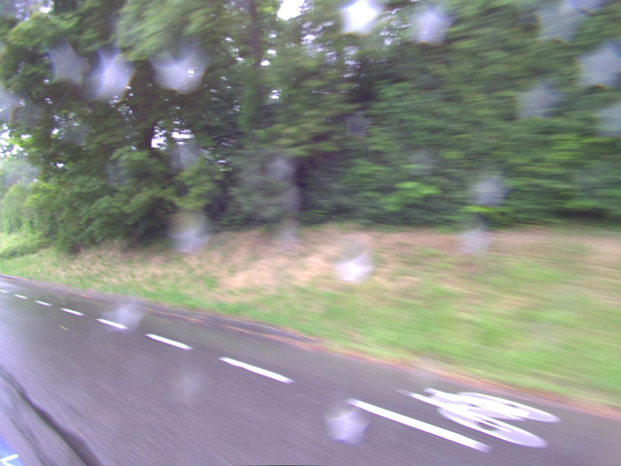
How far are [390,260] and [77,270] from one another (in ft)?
40.8

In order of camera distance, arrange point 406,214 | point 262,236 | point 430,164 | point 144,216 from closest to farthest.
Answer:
point 430,164
point 406,214
point 262,236
point 144,216

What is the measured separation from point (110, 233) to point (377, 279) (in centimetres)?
1115

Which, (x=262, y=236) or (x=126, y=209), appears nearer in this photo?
(x=262, y=236)

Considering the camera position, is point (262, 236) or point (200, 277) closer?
point (200, 277)

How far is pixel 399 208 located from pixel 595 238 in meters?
3.09

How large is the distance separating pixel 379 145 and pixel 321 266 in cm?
266

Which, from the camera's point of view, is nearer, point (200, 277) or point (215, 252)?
point (200, 277)

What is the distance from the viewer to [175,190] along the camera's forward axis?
471 inches

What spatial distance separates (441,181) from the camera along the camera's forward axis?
7.53m

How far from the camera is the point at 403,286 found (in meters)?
6.57

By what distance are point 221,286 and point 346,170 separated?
3.83 metres

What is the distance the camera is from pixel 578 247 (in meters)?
5.96

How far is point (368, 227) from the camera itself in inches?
338

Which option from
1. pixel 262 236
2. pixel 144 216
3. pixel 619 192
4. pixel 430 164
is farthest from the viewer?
pixel 144 216

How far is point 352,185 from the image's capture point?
8.65 m

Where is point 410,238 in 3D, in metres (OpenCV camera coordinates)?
(1.96, 0.11, 7.78)

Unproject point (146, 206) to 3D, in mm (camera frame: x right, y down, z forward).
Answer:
(-5000, -798, 11498)

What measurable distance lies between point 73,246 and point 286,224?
1246cm

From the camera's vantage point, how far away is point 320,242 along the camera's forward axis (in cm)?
880

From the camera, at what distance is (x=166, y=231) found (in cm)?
1330

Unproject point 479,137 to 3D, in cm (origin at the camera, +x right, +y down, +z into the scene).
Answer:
(294, -162, 700)

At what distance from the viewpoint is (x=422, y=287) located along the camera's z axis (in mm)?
6360
